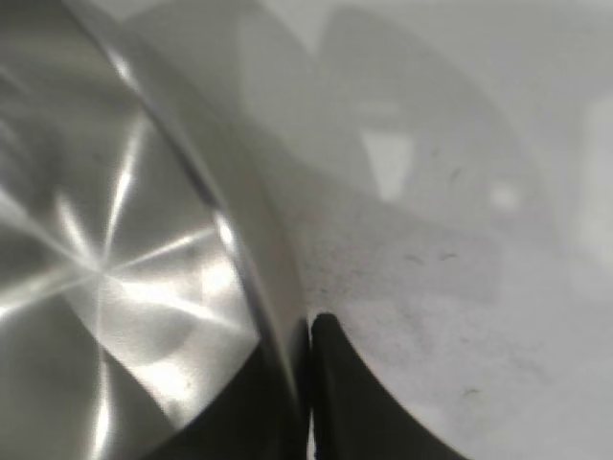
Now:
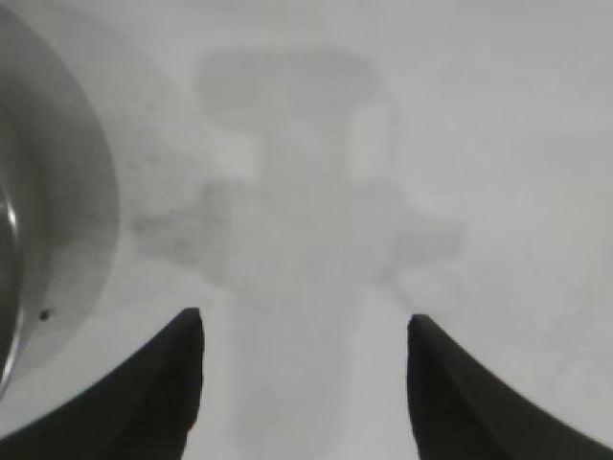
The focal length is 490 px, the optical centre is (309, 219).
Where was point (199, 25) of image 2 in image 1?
[574, 64]
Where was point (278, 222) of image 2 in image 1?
out of view
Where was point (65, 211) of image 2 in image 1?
[310, 308]
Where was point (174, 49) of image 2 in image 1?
[520, 100]
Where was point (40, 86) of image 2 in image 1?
[307, 139]
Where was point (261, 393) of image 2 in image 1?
out of view
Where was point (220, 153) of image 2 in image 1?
[561, 273]
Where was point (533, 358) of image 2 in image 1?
out of view
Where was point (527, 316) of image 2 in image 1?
out of view
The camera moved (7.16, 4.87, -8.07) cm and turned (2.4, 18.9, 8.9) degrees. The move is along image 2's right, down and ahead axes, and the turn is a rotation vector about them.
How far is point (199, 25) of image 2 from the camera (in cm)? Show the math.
Match in image 1: (574, 64)
Lens distortion: small
With the camera's turn undone = (574, 64) rotated by (-2.4, -18.9, -8.9) degrees = (368, 78)
Disparity in x = 368 - 199 = 169 px
Pixels from centre = 368 - 309 = 59 px
Depth = (focal length * move right - pixels from centre * move ahead) / disparity = (490 * 7.16 - 59 * (-8.07)) / 169 = (3508.4 - (-476.13)) / 169 = 3984.53 / 169 = 23.6 cm
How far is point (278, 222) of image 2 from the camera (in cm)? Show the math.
Match in image 1: out of view, so can't triangulate
Depth: about 25.8 cm
